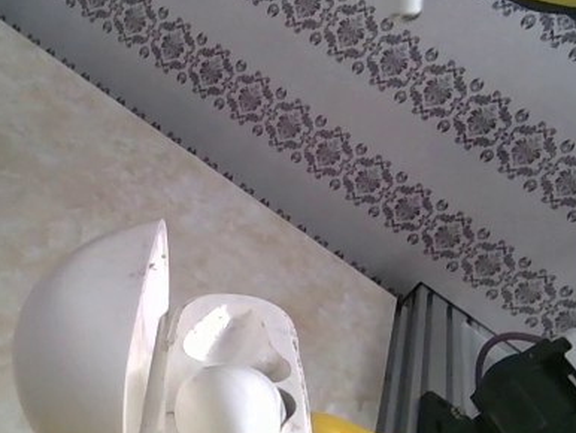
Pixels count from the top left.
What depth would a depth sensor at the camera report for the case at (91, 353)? Roughly 61mm.
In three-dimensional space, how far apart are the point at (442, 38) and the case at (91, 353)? Best guess: 667mm.
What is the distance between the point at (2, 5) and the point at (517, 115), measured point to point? Just about 672mm.
